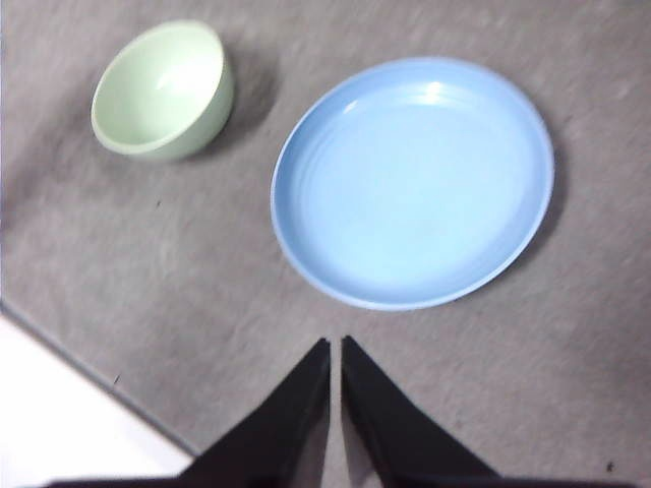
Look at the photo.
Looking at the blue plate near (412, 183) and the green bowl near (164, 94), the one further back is the green bowl.
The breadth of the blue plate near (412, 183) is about 20.0 centimetres.
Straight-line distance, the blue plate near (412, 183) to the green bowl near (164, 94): 27.7 centimetres.
